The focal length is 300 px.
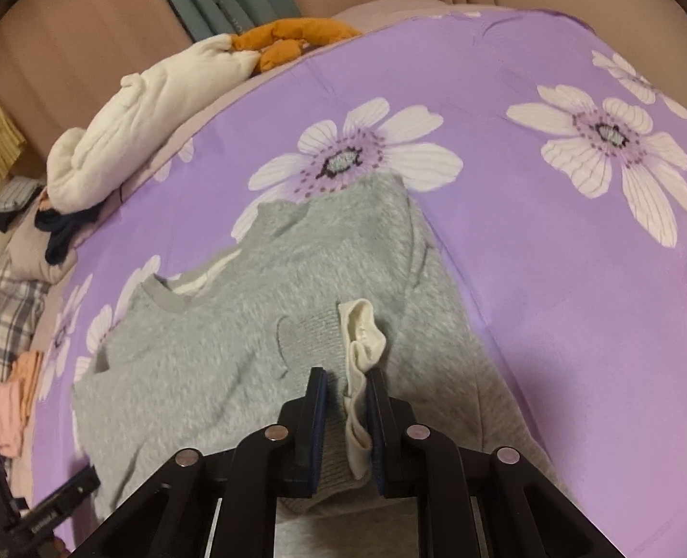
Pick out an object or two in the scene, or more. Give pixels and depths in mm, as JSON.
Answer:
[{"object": "white garment", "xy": [143, 130], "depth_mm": 415}, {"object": "sweater", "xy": [201, 346], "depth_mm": 184}]

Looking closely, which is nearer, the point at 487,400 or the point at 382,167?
the point at 487,400

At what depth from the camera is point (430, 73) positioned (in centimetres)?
33.1

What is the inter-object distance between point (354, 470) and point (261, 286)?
0.141 metres

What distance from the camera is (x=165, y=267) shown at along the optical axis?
0.299 m

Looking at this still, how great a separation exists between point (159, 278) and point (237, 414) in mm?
200

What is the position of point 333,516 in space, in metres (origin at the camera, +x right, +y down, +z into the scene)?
(-0.005, 0.108, 0.104)

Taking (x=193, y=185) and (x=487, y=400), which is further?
(x=193, y=185)

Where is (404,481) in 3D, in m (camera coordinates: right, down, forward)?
(0.015, 0.050, 0.060)

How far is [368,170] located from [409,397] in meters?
0.203

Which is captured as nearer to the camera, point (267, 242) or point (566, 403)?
point (566, 403)

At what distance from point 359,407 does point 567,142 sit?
27.8 centimetres

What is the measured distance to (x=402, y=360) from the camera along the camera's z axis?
119 mm

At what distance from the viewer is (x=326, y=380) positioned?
0.113 meters

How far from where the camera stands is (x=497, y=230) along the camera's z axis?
16.8 centimetres

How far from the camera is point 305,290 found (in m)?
0.177

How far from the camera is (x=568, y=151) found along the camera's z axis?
0.610 ft

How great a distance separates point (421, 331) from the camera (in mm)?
125
